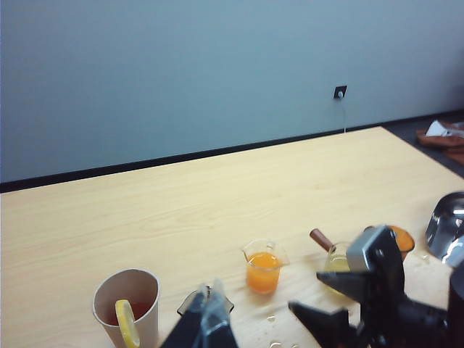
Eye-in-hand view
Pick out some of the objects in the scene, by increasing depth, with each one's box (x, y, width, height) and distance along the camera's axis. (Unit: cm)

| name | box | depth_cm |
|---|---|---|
| yellow spoon | [115, 299, 25, 49] | 33.2 |
| white mug | [93, 269, 67, 79] | 42.1 |
| glass beaker with orange liquid | [242, 239, 47, 55] | 50.3 |
| glass cup with yellow liquid | [324, 242, 26, 30] | 52.6 |
| brown wooden handle | [310, 228, 24, 24] | 54.0 |
| black power outlet | [334, 86, 13, 13] | 236.5 |

